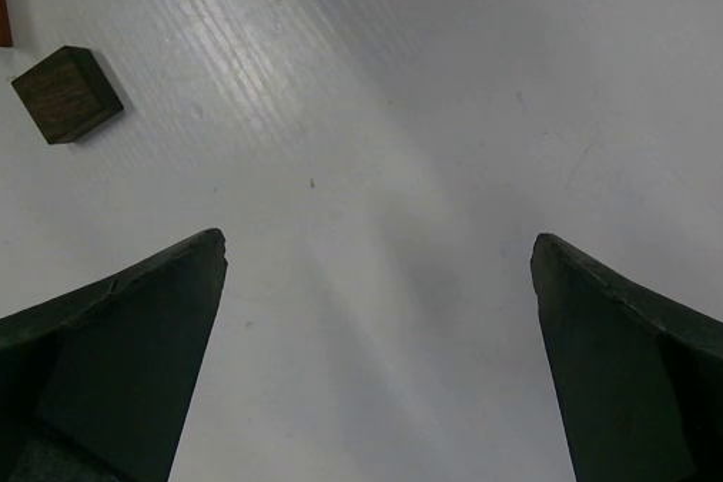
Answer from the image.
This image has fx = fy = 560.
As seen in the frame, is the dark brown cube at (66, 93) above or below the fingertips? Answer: above
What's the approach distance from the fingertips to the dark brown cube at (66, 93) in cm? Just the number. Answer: 8.4
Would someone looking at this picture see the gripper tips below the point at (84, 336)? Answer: no
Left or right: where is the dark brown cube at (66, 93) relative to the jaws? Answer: left
